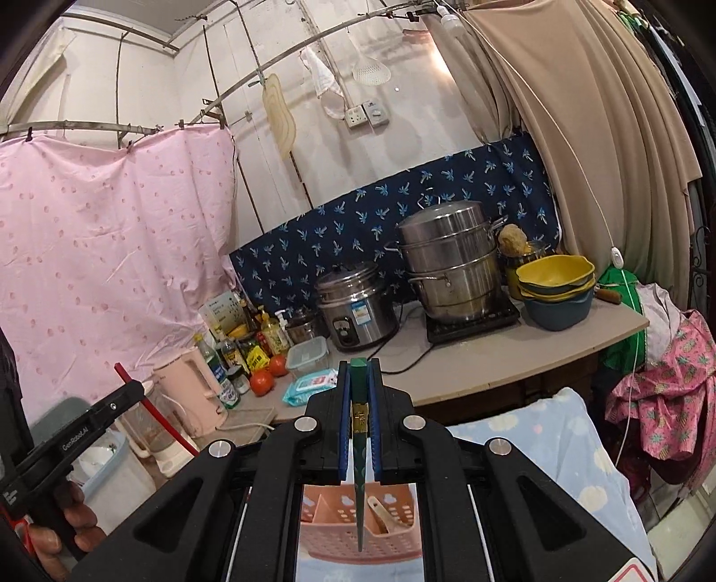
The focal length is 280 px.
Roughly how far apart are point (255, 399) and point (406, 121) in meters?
1.243

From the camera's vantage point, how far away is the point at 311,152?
1.118 metres

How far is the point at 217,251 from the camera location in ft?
3.693

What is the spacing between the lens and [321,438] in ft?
0.240

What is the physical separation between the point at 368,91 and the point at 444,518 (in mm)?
1353

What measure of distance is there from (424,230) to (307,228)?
1.928 feet

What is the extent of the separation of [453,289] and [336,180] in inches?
29.39

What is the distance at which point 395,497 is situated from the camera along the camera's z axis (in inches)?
11.38

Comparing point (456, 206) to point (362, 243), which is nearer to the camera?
point (456, 206)

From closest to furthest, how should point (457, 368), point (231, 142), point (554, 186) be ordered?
point (457, 368)
point (554, 186)
point (231, 142)

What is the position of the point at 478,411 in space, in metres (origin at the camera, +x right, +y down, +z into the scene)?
(0.334, 0.309, 0.687)

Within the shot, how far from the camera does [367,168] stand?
1.102 m

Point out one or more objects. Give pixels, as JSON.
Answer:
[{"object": "green chopstick", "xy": [359, 421]}]

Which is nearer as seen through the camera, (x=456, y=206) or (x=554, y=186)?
(x=456, y=206)

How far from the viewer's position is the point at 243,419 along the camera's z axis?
27.22 inches

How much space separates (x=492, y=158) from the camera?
34.34 inches

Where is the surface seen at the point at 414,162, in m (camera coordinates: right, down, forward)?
(0.232, -0.586, 1.058)

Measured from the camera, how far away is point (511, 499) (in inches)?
1.71
